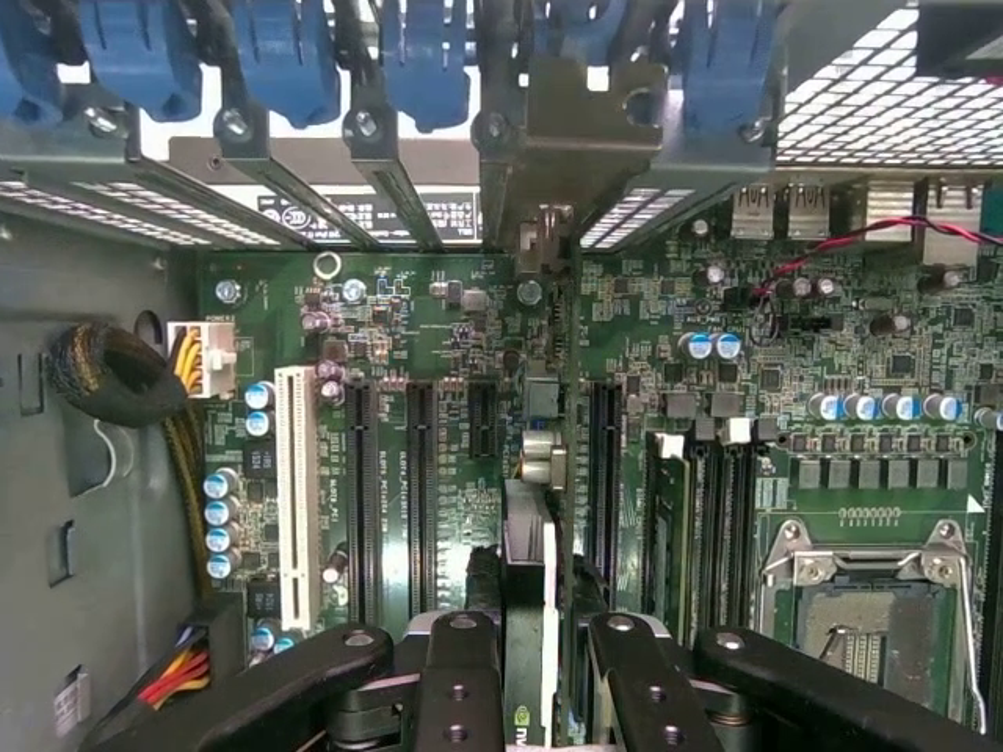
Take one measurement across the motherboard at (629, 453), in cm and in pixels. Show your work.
True size: about 27.4 cm
Endpoints: (207, 417), (992, 485)
Size in the image = sqrt((992 - 207)^2 + (485 - 417)^2) = 788 px
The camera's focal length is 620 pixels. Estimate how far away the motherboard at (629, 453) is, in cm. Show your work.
Distance from the camera = focal length * true size / size in the image = 620 * 27.4 / 788 = 21.6 cm
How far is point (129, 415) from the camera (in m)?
0.150
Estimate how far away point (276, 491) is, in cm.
20.9
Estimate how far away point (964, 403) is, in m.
0.213
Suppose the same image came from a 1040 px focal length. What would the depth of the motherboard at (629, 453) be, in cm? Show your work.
Distance from the camera = focal length * true size / size in the image = 1040 * 27.4 / 788 = 36.2 cm
